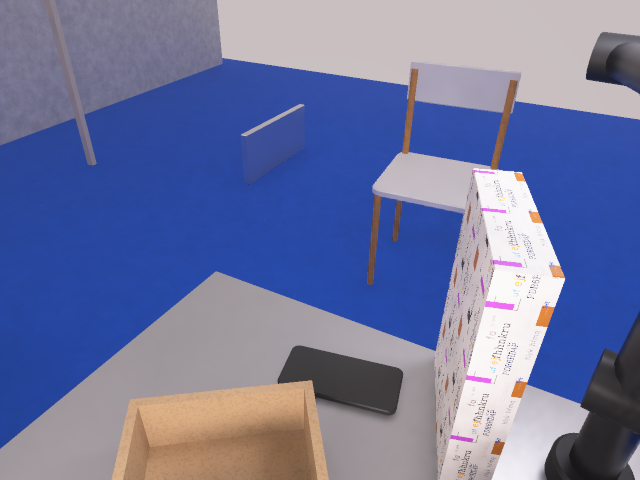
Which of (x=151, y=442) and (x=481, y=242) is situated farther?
(x=151, y=442)

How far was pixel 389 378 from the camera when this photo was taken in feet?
2.091

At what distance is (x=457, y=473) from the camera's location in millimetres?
505

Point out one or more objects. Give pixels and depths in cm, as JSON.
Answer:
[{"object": "box", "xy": [491, 322], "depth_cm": 39.2}]

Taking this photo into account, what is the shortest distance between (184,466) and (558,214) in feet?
8.434

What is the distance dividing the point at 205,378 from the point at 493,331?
401mm

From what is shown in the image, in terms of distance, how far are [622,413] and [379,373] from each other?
0.946 feet

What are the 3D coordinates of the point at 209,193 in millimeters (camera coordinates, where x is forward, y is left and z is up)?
(2763, 636, 268)

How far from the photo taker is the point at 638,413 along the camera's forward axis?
422 mm

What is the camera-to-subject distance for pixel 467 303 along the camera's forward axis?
464 mm

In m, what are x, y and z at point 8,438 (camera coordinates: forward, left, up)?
(1.423, 0.924, -0.589)

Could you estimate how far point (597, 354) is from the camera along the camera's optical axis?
1746 mm

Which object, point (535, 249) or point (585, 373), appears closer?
point (535, 249)

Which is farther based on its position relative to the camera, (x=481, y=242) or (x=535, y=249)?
(x=481, y=242)

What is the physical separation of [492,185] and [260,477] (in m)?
0.398

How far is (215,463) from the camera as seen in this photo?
538 mm

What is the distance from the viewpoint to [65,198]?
8.808 feet

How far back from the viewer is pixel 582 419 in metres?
0.598
